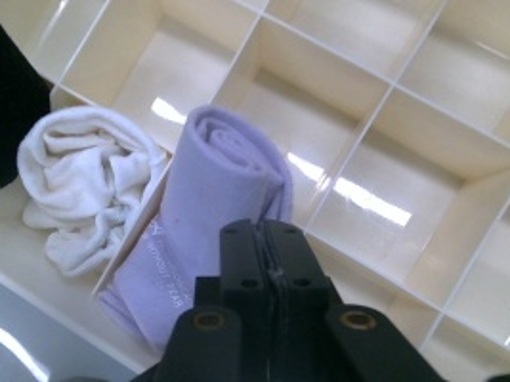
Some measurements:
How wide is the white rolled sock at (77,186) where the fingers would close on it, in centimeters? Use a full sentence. The width of the white rolled sock at (77,186) is 5.0 cm.
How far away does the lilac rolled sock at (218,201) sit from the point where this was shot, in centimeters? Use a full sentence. The distance between the lens and the lilac rolled sock at (218,201) is 11.9 cm.
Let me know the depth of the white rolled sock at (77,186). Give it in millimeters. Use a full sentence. The camera sees the white rolled sock at (77,186) at a depth of 169 mm.
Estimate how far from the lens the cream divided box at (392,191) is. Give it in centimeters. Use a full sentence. Along the camera's viewing axis, the cream divided box at (392,191) is 19.8 cm out.
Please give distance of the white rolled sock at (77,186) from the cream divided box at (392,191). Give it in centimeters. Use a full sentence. The real-world distance between the white rolled sock at (77,186) and the cream divided box at (392,191) is approximately 14.3 cm.
